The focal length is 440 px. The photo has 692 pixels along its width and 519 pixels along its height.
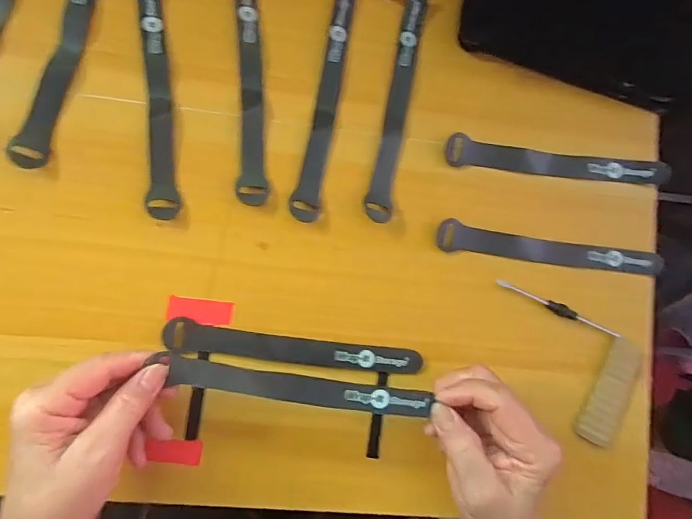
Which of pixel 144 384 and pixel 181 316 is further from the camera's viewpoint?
pixel 181 316

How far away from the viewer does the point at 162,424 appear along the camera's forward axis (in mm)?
294

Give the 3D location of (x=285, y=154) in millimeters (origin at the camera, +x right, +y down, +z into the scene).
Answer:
(-49, -83, 338)

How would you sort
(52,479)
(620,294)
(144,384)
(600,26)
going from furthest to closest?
(600,26) > (620,294) > (144,384) > (52,479)

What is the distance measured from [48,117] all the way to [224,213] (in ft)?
0.494

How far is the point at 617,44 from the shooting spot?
1.496 ft

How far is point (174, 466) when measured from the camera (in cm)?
31.6

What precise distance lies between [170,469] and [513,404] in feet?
0.795

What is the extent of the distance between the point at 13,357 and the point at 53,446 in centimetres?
12.1

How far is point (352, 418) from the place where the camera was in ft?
1.142

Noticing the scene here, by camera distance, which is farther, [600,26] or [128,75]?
[600,26]

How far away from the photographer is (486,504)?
0.277 m

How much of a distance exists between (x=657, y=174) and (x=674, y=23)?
14.9 centimetres

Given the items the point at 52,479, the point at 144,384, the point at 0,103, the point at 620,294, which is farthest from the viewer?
the point at 620,294

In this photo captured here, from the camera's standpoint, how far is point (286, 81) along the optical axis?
1.116 feet

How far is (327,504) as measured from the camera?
0.342 meters

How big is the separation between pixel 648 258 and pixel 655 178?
70 mm

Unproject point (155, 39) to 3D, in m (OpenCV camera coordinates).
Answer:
(-0.149, -0.171, 0.320)

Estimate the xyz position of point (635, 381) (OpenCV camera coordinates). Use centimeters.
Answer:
(23.5, 9.9, 38.2)

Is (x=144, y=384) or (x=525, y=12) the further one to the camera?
(x=525, y=12)

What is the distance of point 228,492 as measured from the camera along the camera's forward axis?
0.329 metres

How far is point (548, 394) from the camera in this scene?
0.369 metres

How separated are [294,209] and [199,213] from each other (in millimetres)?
74
